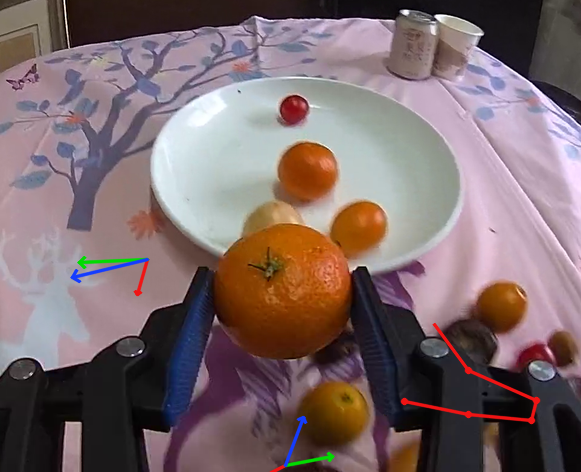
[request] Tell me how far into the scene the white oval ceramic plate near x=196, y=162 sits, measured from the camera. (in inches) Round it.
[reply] 12
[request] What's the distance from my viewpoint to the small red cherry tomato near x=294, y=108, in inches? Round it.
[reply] 14
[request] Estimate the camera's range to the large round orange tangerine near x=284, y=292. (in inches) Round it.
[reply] 4
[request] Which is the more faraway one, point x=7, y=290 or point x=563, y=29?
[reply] point x=563, y=29
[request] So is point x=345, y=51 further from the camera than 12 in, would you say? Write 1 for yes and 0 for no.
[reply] 1
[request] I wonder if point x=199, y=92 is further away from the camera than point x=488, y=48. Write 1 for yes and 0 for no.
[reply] 0
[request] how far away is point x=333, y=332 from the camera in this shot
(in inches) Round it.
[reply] 4
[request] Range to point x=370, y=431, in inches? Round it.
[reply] 7
